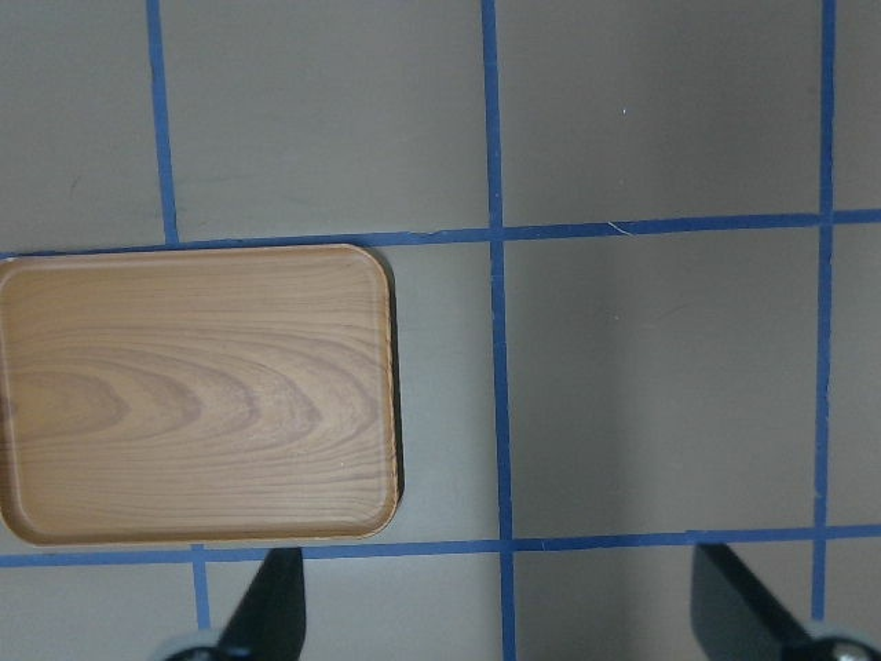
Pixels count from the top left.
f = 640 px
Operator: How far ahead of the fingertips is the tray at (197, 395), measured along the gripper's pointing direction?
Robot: around 32.8 cm
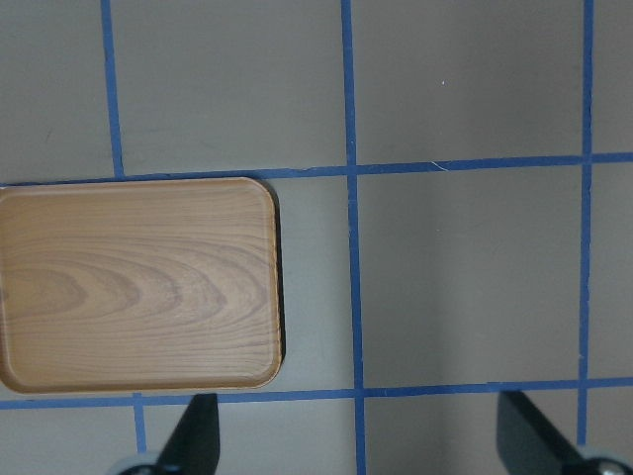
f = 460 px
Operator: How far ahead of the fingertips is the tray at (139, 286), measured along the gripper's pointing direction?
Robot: around 32.8 cm
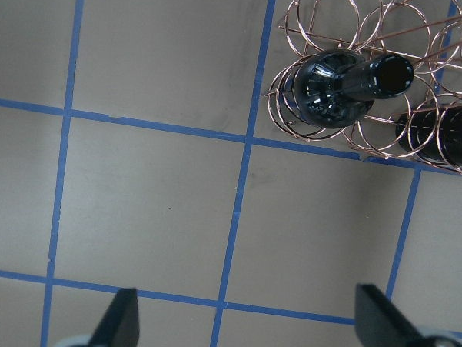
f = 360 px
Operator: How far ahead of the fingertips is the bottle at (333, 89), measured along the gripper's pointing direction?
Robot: around 15.2 cm
